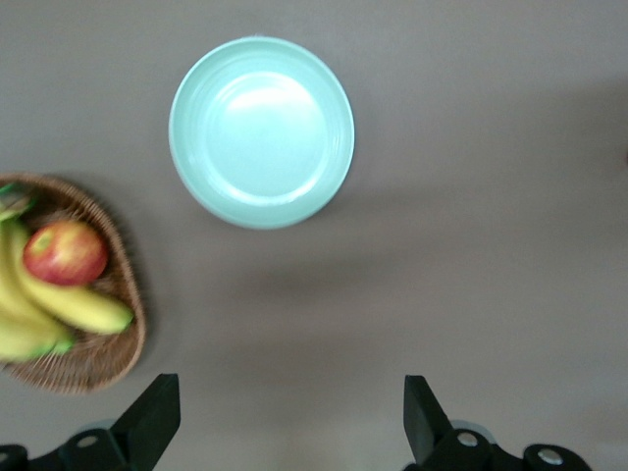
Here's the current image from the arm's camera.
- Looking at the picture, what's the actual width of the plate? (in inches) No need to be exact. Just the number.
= 8
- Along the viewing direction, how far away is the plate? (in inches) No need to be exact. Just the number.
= 17
